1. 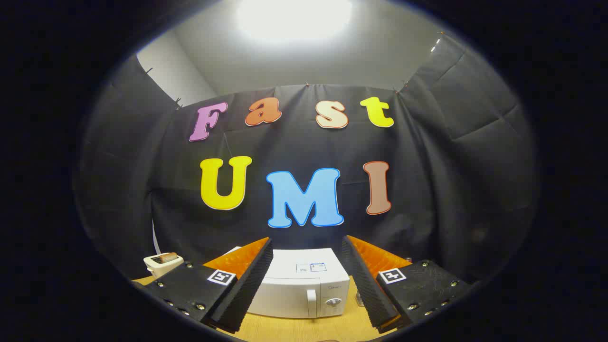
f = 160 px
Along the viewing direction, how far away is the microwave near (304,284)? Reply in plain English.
The camera is 10.9 inches from the microwave near (304,284).
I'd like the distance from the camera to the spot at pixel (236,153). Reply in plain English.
28.3 inches from the camera.
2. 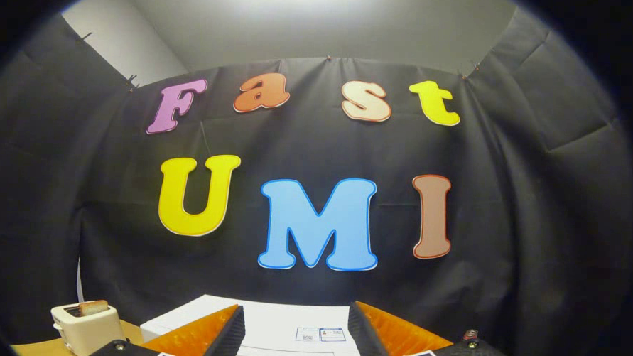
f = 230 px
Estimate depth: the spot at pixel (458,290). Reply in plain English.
21.7 inches, roughly.
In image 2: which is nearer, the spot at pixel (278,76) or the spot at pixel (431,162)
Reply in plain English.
Looks like the spot at pixel (431,162).
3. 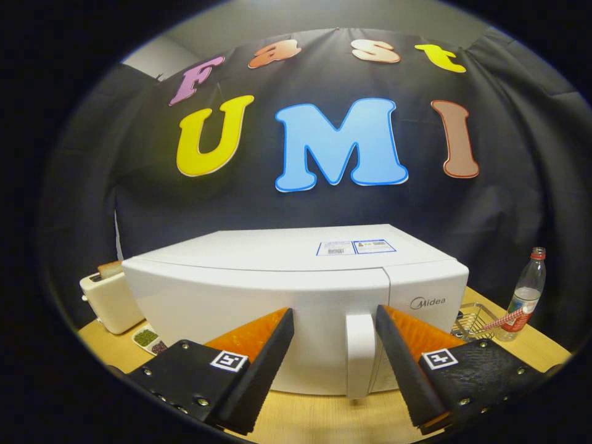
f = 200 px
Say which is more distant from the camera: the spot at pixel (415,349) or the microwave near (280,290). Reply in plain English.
The farther one is the microwave near (280,290).
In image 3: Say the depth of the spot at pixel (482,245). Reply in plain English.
Somewhere near 15.6 inches.
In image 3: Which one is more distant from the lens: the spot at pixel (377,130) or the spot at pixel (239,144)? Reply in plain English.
Looks like the spot at pixel (239,144).
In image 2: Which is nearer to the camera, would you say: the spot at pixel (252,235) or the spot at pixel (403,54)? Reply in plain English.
It's the spot at pixel (252,235).
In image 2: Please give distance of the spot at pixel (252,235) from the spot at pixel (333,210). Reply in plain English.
Roughly 9.5 inches in a straight line.
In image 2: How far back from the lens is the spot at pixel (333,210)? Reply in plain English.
About 25.2 inches.
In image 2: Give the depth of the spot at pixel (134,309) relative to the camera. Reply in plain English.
Estimated at 19.0 inches.
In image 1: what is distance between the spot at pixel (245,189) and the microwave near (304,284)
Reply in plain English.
My estimate is 20.7 inches.
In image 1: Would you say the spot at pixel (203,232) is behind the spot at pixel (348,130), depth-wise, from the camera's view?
No
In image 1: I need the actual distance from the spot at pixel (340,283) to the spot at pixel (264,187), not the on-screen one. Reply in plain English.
21.0 inches
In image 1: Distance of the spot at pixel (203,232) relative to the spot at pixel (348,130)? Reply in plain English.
Around 38.1 inches, point to point.
